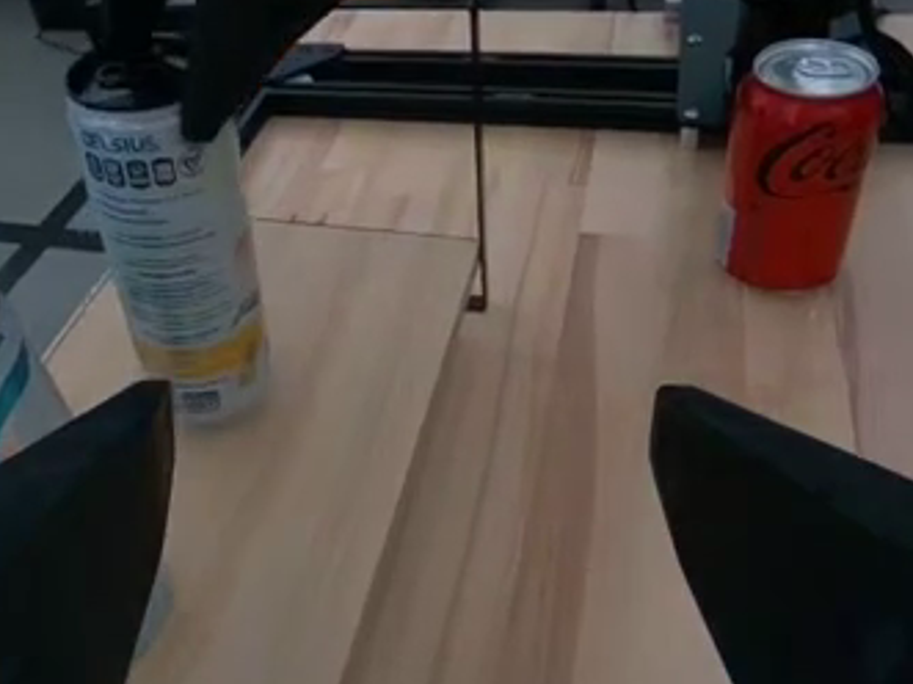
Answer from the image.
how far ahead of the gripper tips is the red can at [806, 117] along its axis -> 315 mm
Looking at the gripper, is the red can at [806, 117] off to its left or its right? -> Right
